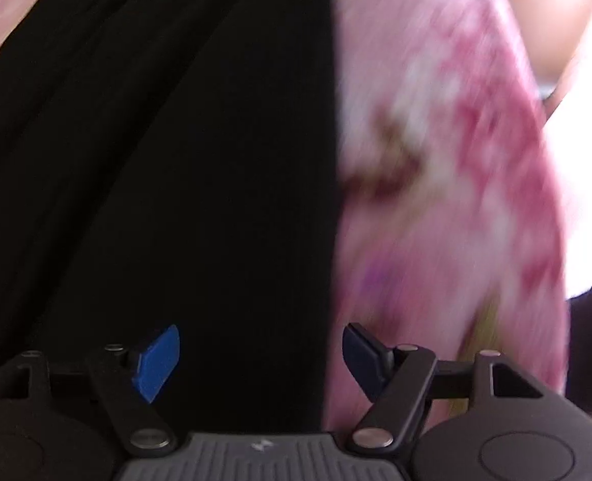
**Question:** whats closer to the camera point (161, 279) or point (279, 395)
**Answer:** That's point (279, 395).

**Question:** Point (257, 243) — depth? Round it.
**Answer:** Depth: 20cm.

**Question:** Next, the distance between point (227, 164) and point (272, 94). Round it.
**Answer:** Looks like 6cm.

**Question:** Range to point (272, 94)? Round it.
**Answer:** 24cm from the camera.

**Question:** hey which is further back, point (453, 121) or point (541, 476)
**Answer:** Point (453, 121) sits farther back.

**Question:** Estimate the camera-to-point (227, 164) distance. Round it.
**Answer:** Maybe 22cm.

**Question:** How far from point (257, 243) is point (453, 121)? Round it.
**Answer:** It comes to 15cm.

